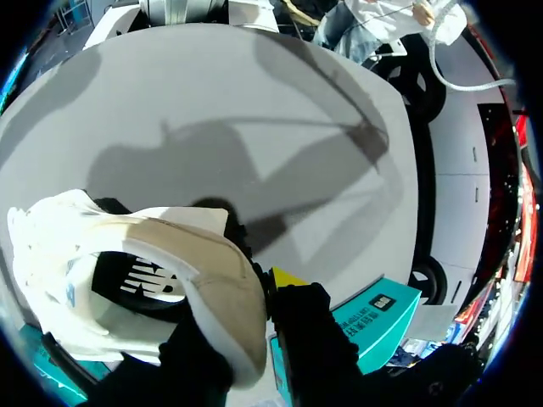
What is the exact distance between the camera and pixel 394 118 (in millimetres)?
416

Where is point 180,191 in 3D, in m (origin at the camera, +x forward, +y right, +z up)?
(0.212, -0.110, 0.015)

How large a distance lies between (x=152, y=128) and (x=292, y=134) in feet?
0.691

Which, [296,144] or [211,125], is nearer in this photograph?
[211,125]

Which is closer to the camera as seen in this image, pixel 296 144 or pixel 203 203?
pixel 203 203

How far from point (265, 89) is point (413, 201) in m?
0.599

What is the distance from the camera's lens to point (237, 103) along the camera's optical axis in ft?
0.769

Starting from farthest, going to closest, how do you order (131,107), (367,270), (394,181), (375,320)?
(394,181) > (367,270) > (375,320) > (131,107)

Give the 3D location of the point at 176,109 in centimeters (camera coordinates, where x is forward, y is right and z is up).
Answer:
(20.0, -12.4, 12.8)

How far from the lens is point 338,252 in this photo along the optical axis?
323mm

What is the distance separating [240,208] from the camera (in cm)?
24.5

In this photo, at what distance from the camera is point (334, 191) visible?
1.020ft

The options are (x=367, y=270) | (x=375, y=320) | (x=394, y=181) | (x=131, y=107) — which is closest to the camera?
(x=131, y=107)

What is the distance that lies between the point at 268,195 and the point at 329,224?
131mm

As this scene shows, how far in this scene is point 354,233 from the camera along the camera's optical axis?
34.0 cm

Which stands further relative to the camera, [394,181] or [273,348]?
[394,181]

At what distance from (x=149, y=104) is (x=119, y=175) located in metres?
0.105

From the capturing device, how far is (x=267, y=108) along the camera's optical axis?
0.830 ft

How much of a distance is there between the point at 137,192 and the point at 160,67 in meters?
0.195

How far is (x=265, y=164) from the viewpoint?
0.256 metres

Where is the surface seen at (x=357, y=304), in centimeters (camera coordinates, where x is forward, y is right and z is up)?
(33.1, 21.4, -23.8)

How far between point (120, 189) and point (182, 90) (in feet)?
0.532

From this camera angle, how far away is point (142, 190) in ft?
0.628
